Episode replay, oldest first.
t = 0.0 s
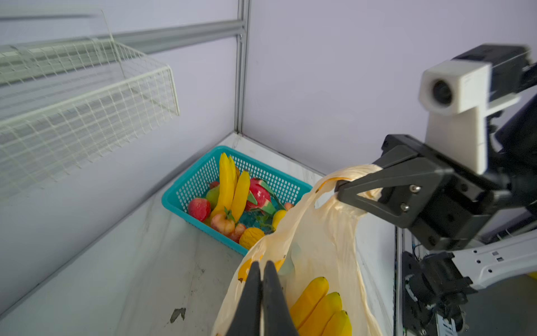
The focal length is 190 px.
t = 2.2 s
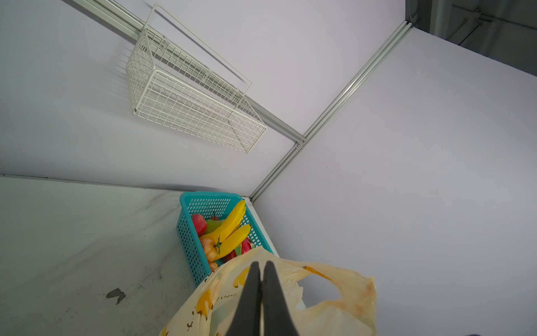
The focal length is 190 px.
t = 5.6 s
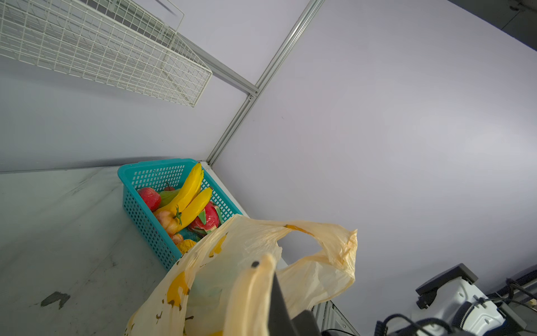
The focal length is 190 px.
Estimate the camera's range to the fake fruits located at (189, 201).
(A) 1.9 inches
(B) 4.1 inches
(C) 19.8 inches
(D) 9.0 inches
C
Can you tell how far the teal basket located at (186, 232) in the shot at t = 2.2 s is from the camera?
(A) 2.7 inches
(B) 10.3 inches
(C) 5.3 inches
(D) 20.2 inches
D
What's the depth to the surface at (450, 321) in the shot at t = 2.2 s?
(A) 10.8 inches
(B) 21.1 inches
B
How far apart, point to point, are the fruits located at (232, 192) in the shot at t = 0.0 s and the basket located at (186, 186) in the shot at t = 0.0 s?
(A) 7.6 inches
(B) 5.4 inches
B
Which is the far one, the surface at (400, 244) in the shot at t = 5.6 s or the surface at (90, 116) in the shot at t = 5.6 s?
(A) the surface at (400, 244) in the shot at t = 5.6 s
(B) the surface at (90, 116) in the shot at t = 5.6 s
A
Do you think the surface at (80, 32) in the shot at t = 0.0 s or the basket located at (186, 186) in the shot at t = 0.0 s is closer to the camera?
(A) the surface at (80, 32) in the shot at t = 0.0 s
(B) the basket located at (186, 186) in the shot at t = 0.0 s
A
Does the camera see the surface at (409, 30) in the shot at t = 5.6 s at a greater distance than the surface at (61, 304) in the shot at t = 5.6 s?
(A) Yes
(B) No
A
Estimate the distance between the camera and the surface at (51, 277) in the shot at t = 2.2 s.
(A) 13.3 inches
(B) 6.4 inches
A
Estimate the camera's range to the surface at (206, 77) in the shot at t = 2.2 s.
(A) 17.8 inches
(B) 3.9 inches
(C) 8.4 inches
A
